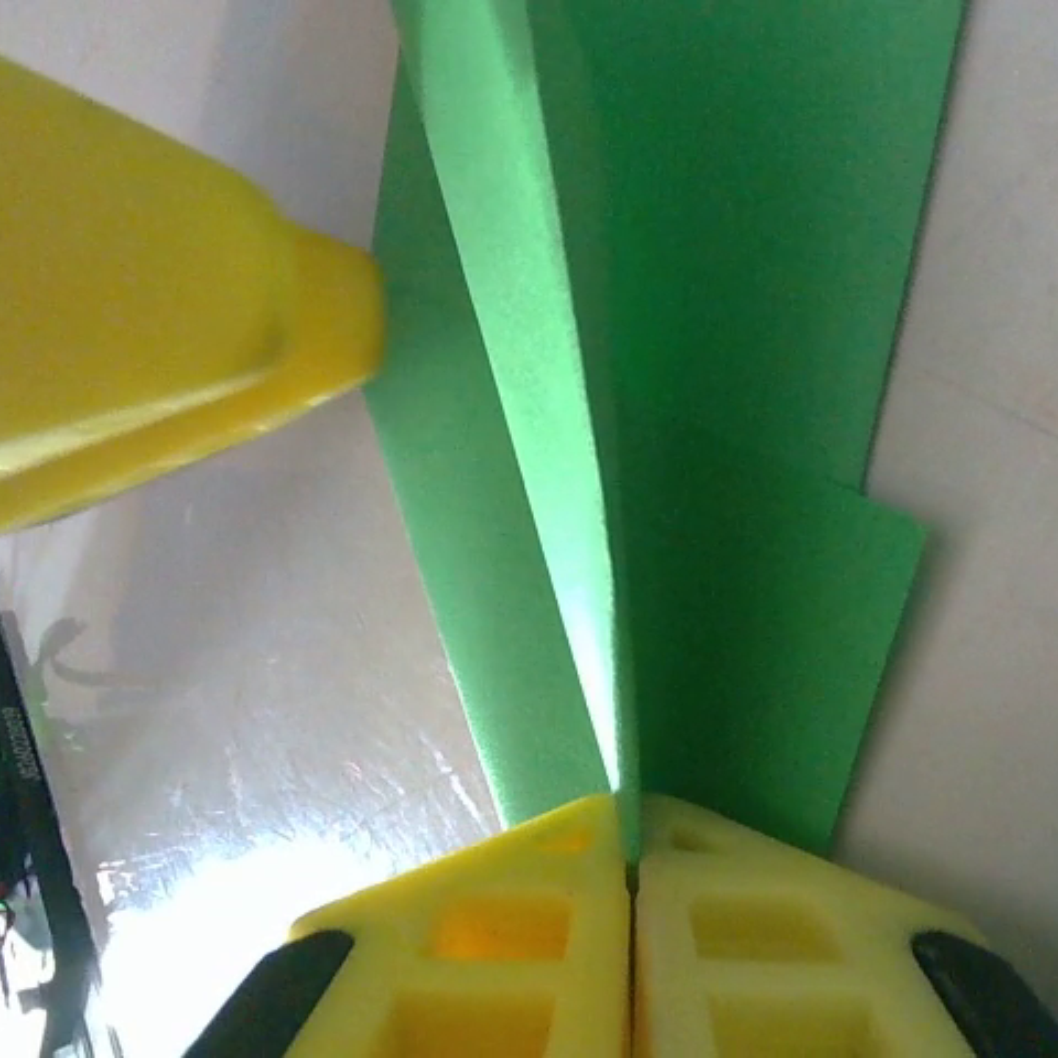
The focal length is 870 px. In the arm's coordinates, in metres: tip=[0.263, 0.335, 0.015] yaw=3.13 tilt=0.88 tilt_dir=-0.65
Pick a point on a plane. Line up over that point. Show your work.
Plane: at (741, 331)
Where the gripper would land: (674, 826)
Gap right in the picture ≈ 0.011 m
Gap up in the picture ≈ 0.054 m
Picture right, in the arm's axes = (cos(yaw), sin(yaw)) = (cos(3.13), sin(3.13)) = (-1.000, 0.012)
Picture up, in the arm's axes = (-sin(yaw), cos(yaw)) = (-0.012, -1.000)
Move = gap right × picture right + gap up × picture up = 0.011 × (-1.000, 0.012) + 0.054 × (-0.012, -1.000) = (-0.012, -0.054) m
Target = tip + move = (0.263, 0.335) + (-0.012, -0.054) = (0.251, 0.281) m
Distance to move = √((-0.012)² + (-0.054)²) = 0.055 m
Lined up before moving (within 0.02 m)? 0.055 ≥ 0.02, so no
